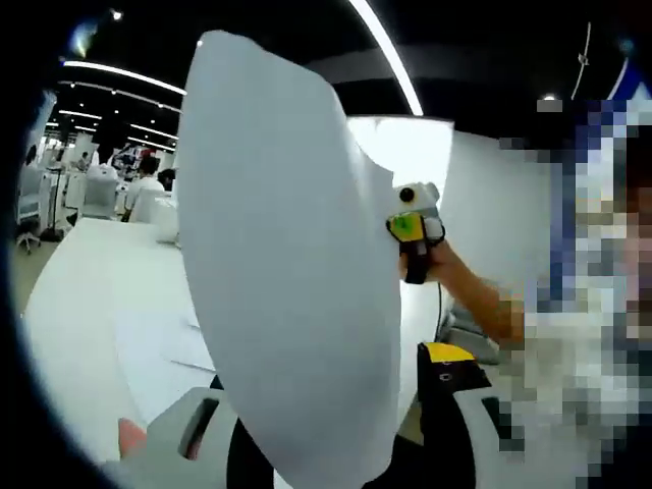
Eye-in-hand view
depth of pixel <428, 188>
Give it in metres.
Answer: 0.30 meters.
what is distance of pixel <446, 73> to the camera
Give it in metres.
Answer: 1.71 meters.
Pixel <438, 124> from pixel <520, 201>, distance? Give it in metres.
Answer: 1.52 meters.
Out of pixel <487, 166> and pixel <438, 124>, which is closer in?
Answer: Pixel <487, 166>.
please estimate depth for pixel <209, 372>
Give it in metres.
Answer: 0.21 meters.
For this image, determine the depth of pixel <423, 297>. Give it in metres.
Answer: 1.02 meters.
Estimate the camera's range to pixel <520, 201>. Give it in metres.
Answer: 1.91 meters.
